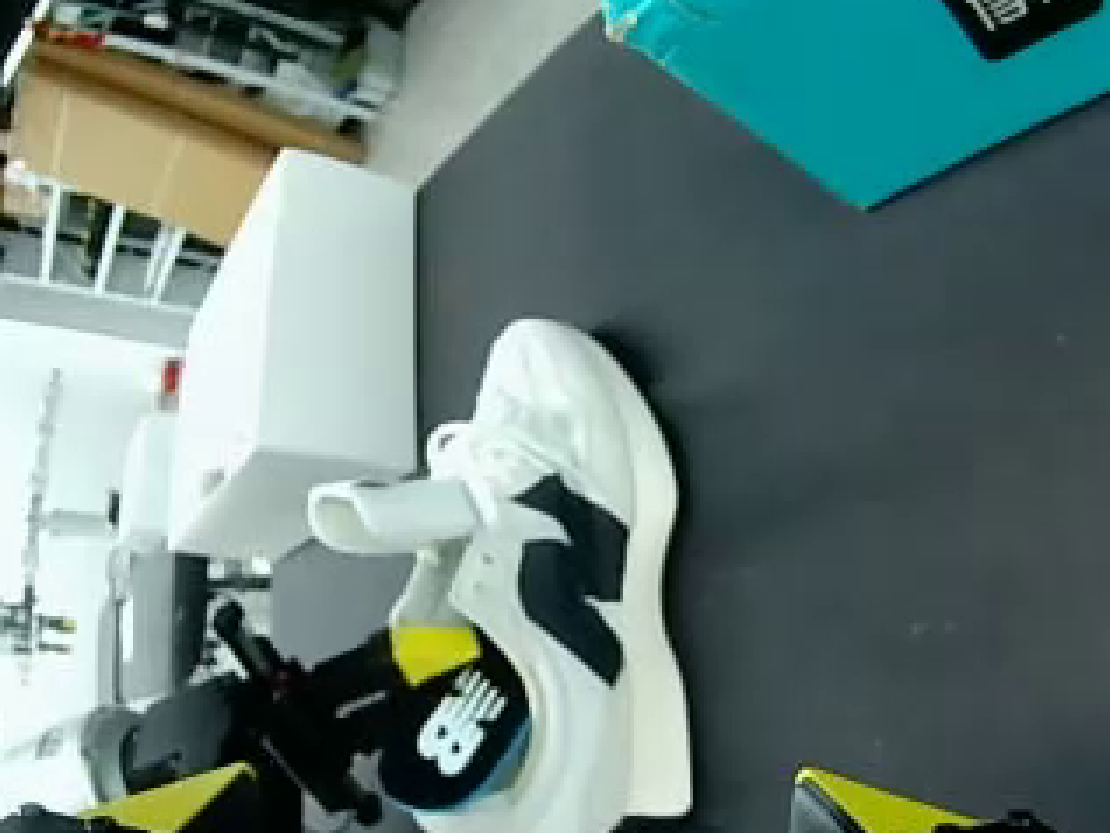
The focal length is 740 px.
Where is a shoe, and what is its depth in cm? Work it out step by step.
Position in the image: (537, 526)
Opposite edges: (463, 420), (612, 824)
Size in the image = √((612 - 463)² + (824 - 420)²) = 431 px
True size ≈ 21.2 cm
Distance = focal length · true size / size in the image = 740 · 21.2 / 431 = 36.4 cm
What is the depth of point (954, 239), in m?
0.26
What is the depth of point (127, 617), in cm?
222.1
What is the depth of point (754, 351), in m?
0.34
